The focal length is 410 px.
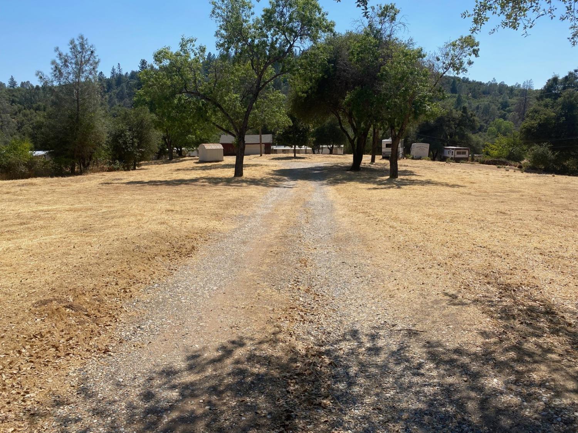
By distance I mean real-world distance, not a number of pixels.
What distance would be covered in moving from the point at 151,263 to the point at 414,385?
5.30 m

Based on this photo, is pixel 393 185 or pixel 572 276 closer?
pixel 572 276

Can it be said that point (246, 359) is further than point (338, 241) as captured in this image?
No

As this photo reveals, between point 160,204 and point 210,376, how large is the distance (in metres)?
11.1

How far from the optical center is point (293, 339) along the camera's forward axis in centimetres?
490

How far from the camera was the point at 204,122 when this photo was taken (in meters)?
25.5

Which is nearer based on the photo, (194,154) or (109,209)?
(109,209)

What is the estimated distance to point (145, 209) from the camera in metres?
13.1

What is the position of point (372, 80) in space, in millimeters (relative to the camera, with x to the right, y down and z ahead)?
(5556, -9059, 27156)

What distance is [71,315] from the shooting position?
5.18 metres

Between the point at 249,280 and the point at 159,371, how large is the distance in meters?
2.92

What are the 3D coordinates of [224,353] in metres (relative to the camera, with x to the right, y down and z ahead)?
(-0.71, 1.51, 4.50)

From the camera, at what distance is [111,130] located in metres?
34.2

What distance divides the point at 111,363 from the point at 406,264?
18.1 feet

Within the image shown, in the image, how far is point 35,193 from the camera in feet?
58.7

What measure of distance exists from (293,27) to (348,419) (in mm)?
24122

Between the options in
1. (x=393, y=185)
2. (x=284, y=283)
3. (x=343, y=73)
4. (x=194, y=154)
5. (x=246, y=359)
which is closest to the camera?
(x=246, y=359)

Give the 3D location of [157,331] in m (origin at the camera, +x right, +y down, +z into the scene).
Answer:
(-1.62, 1.41, 5.01)

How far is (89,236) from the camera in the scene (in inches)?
363

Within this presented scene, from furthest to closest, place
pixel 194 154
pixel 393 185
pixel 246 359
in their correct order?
pixel 194 154 → pixel 393 185 → pixel 246 359

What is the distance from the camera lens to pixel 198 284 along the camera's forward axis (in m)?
6.67

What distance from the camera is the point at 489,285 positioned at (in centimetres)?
659

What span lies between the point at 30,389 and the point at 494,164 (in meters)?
51.6
